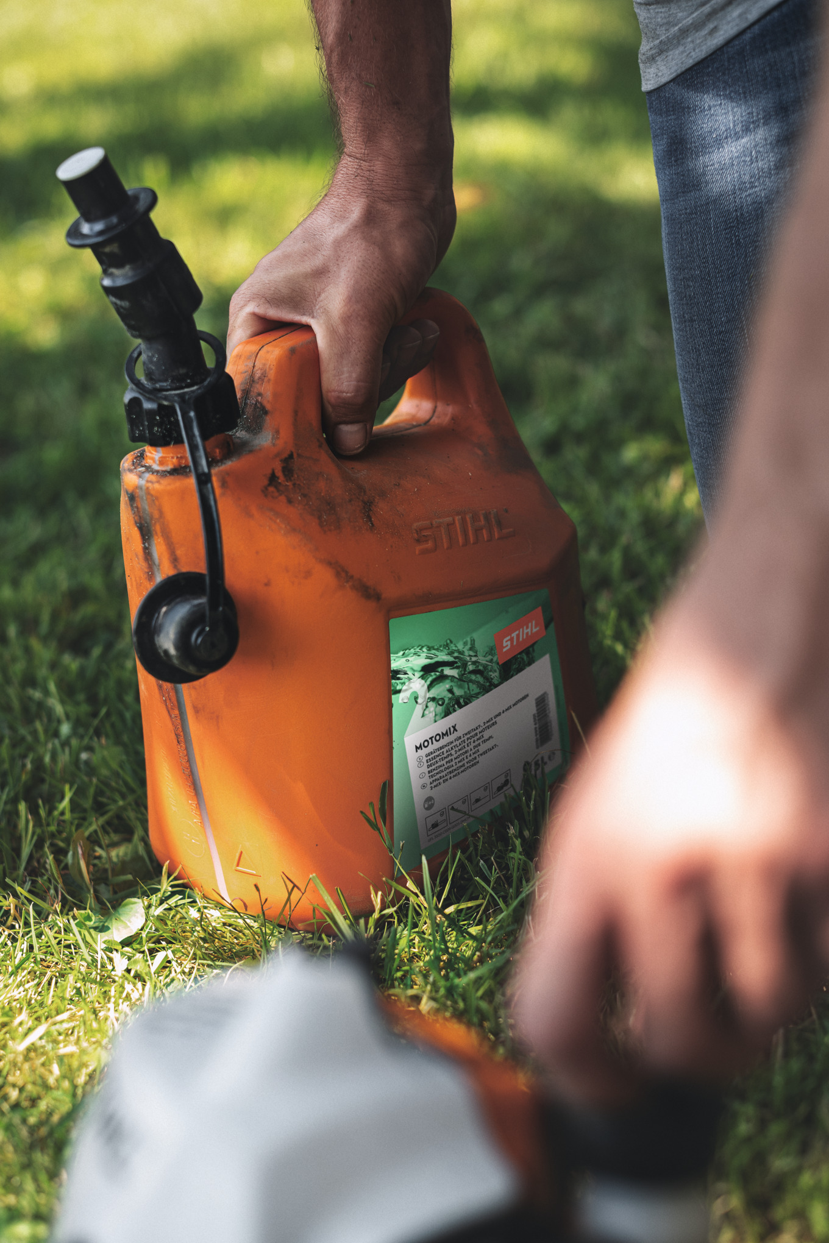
Prompt: How far does the green product label at <471, 715> lie from the point of view of this shot? No need to be exact.
Response: 27 inches

Prompt: The canister handle at <451, 377> is it farther from camera than pixel <97, 705>? (yes/no)
Response: no

Prompt: Quick one: pixel <287, 543> or pixel <432, 145>, which is farther out from the camera?
Response: pixel <432, 145>

Prompt: What's the depth to the orange fuel canister at <325, 594>? No need to be exact.
Response: 25 inches

